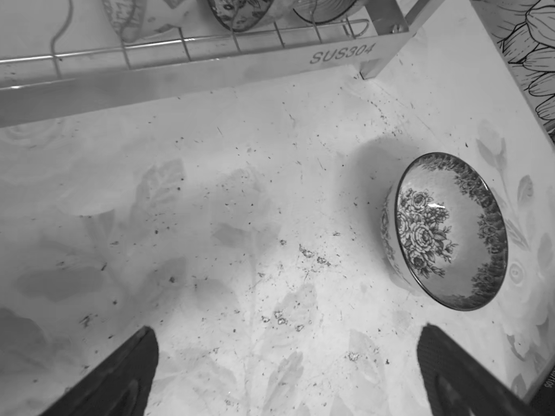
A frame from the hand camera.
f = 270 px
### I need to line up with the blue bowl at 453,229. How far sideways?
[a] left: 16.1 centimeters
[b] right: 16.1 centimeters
[b]

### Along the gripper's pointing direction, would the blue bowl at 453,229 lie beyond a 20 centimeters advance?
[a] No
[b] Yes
[a]

